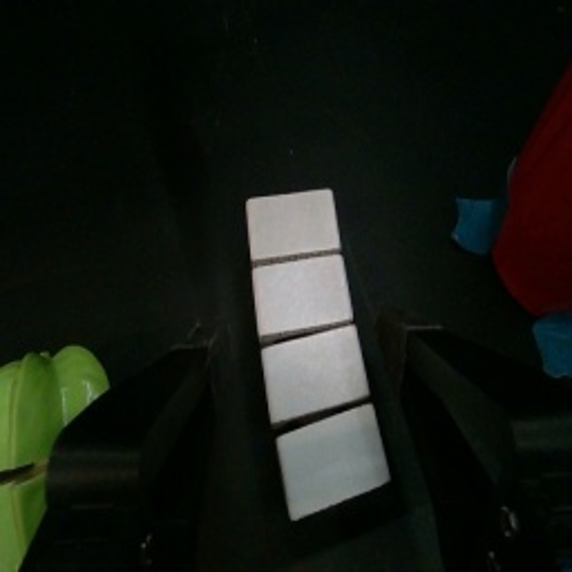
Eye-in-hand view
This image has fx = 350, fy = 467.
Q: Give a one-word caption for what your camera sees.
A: Blocks
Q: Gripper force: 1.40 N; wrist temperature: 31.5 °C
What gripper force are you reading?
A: 1.40 N
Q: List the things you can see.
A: White blocks, gripper fingers, a green object, a red and blue object
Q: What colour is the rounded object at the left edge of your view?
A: Bright green
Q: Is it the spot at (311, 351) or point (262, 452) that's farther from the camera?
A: Point (262, 452) is further away.
